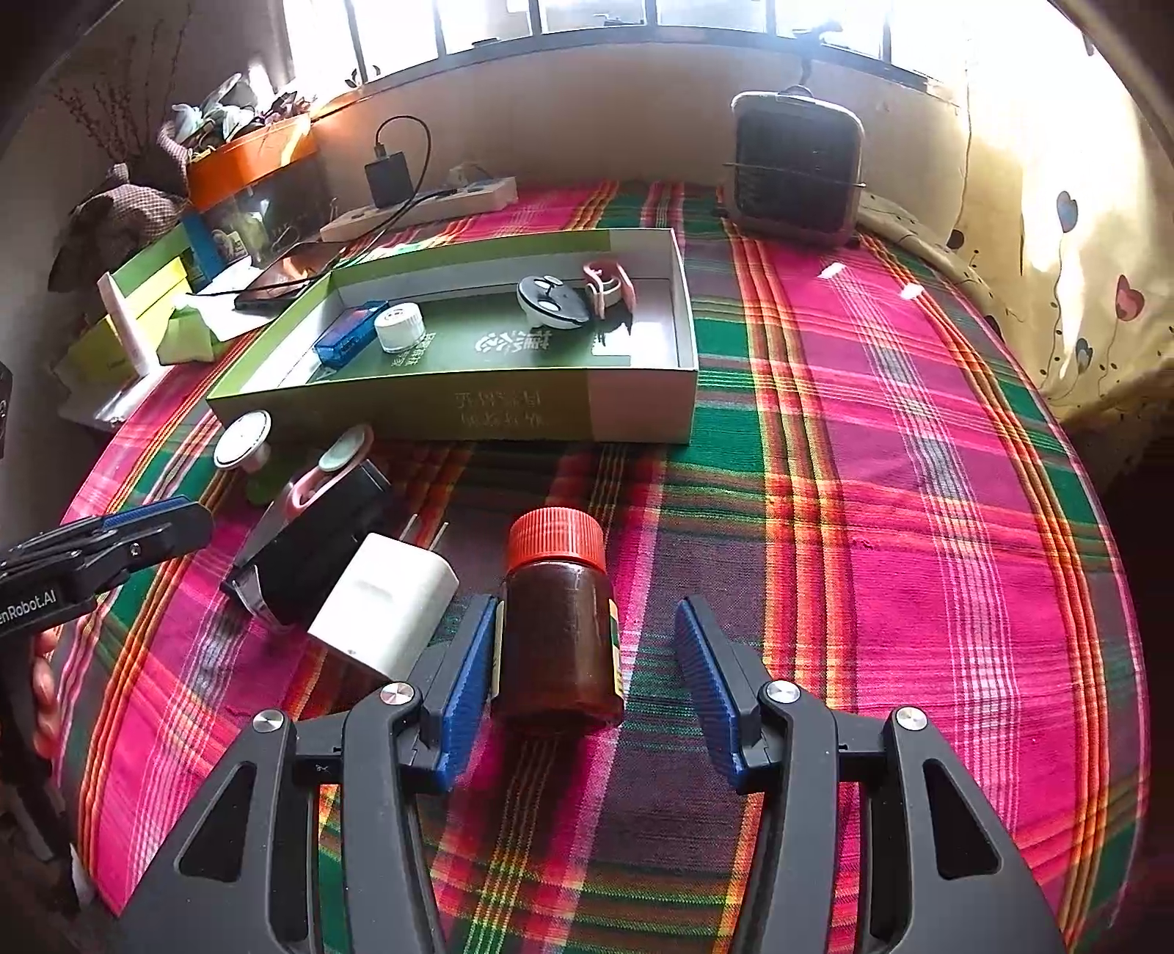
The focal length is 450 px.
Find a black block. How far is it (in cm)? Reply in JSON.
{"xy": [322, 529], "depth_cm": 13.0}
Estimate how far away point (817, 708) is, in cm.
6.8
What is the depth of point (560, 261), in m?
0.253
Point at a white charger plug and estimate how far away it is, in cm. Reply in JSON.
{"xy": [386, 605], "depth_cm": 11.6}
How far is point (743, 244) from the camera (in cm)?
30.6
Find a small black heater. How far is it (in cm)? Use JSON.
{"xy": [795, 169], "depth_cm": 26.1}
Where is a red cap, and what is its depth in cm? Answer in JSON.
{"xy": [557, 537], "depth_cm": 11.5}
